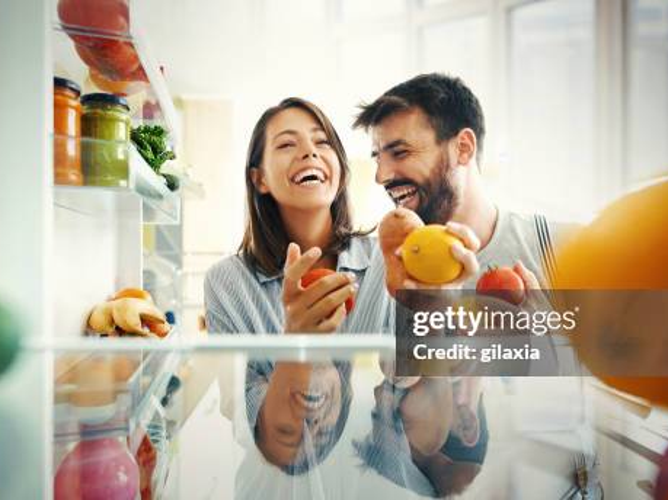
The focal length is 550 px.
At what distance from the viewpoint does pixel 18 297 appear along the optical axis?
0.77 m

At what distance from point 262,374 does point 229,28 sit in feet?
1.82

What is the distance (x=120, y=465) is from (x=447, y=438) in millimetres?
457

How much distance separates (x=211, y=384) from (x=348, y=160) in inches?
16.3

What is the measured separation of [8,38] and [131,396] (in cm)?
55

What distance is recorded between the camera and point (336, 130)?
0.88 meters

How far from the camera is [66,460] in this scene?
74 cm

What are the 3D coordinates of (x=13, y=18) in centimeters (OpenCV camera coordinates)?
(-45, -33, 76)

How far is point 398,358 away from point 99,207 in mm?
539

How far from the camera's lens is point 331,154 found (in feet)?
2.88

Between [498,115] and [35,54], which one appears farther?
[498,115]

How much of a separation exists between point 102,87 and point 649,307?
94 centimetres

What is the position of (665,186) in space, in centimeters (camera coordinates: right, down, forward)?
(55, -10, 92)

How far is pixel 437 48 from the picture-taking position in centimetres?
89

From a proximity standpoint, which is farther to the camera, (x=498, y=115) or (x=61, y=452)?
(x=498, y=115)

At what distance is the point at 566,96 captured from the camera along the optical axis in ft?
3.03

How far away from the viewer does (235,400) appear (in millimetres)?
833

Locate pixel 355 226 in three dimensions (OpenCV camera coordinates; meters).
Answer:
(0.03, -0.04, 0.88)

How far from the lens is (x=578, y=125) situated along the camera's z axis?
92 centimetres

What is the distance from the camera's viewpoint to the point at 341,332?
2.96 feet
